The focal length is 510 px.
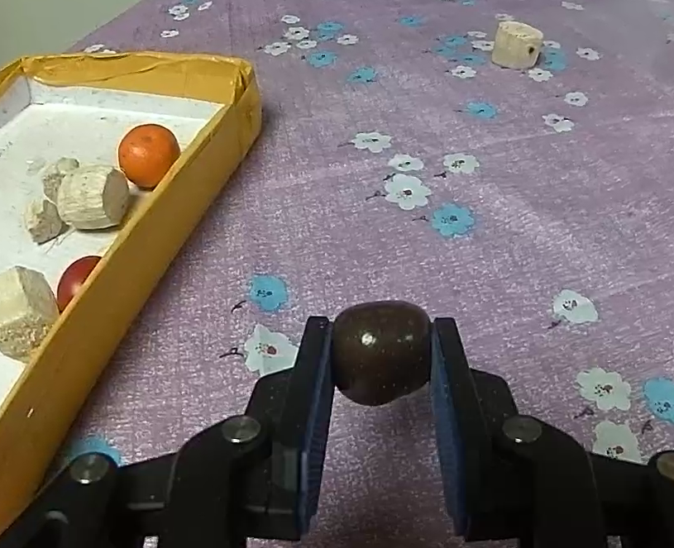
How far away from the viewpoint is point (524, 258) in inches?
7.98

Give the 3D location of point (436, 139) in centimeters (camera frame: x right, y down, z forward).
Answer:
(5.4, -7.3, 26.8)

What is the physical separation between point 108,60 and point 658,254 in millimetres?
346

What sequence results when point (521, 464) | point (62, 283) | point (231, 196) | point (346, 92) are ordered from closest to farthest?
point (521, 464) → point (62, 283) → point (231, 196) → point (346, 92)

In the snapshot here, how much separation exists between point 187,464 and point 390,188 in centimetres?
19.1

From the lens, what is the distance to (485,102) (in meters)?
0.291

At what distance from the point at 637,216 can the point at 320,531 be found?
191 millimetres

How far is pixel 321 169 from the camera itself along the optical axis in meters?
0.258

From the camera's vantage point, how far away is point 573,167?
24.0 centimetres

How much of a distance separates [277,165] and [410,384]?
17.9 cm

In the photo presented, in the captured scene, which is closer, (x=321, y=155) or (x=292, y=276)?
(x=292, y=276)

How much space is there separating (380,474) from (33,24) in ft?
5.919

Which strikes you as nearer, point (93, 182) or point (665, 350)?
point (665, 350)

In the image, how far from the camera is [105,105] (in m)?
0.318

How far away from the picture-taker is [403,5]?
434 mm

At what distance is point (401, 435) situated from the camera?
0.513 ft

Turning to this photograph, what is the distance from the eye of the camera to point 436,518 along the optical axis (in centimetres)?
13.6

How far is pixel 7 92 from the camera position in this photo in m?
0.310

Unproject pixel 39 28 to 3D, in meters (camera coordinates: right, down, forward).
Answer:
(-1.022, -0.768, 1.349)

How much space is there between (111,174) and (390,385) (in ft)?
0.588

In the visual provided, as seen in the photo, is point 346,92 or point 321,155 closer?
point 321,155

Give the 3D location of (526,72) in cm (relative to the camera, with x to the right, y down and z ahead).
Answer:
(13.0, -13.7, 31.5)

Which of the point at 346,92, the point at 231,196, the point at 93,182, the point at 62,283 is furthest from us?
the point at 346,92
